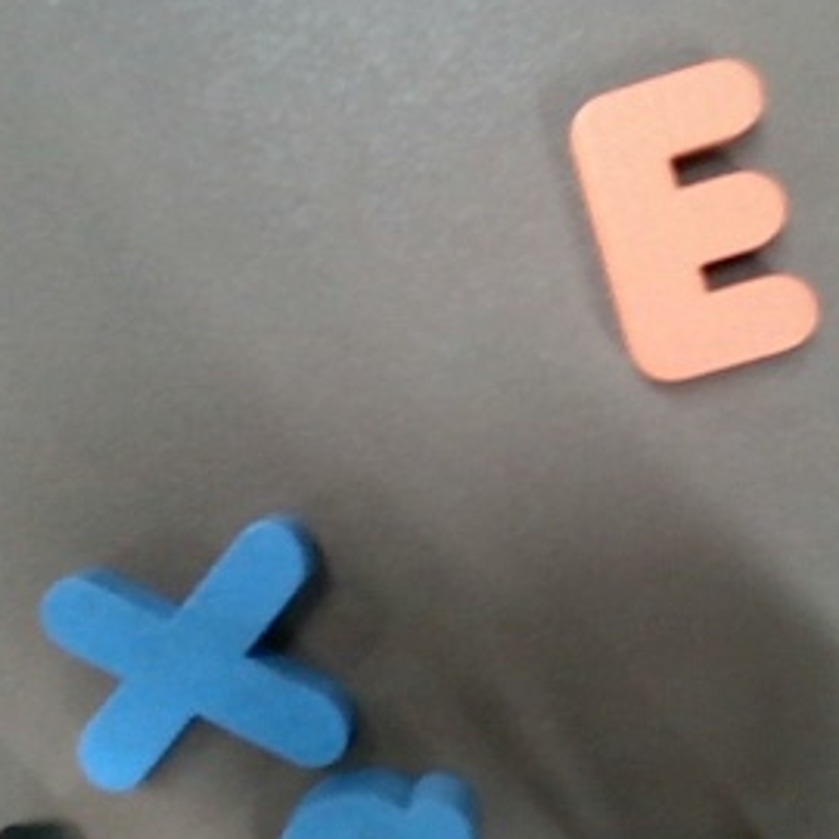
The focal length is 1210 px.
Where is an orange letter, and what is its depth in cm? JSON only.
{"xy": [697, 222], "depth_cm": 12.9}
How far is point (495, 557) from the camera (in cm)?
14.2
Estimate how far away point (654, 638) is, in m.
0.142
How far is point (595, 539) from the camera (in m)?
0.141
